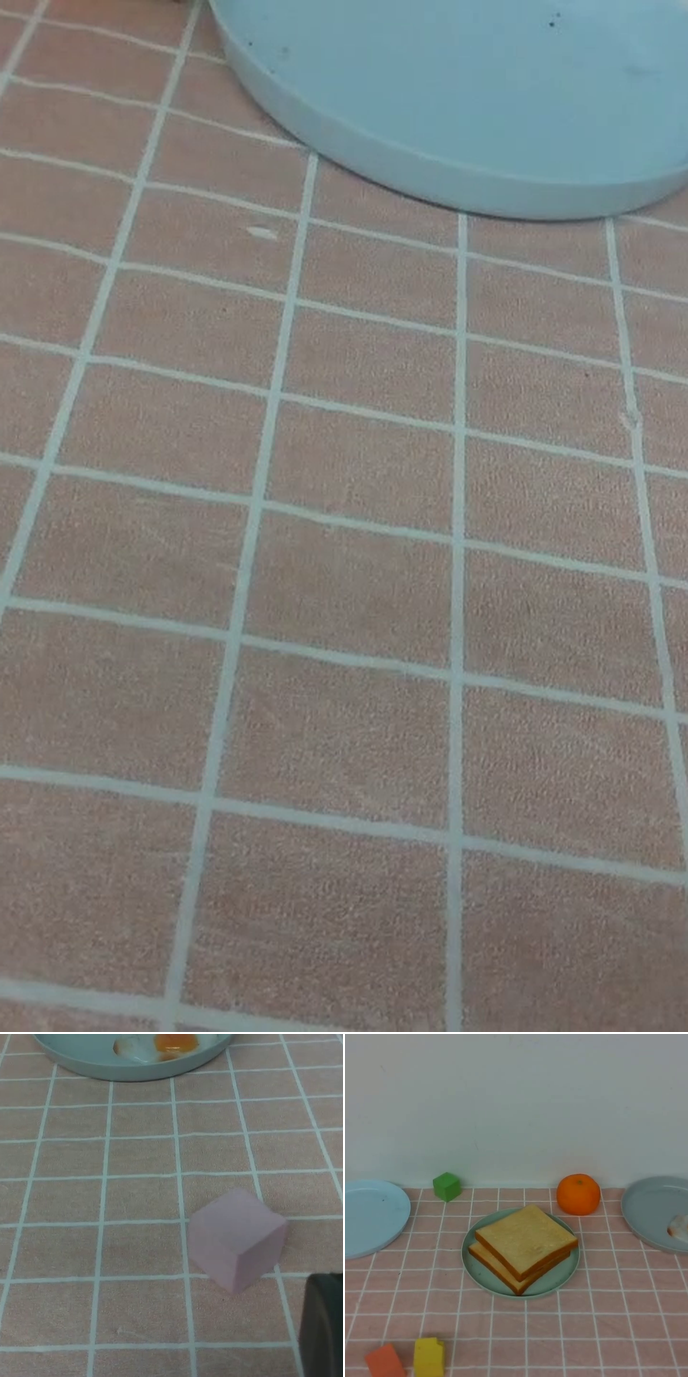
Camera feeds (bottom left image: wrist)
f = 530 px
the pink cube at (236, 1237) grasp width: 0.050 m
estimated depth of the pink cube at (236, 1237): 0.251 m
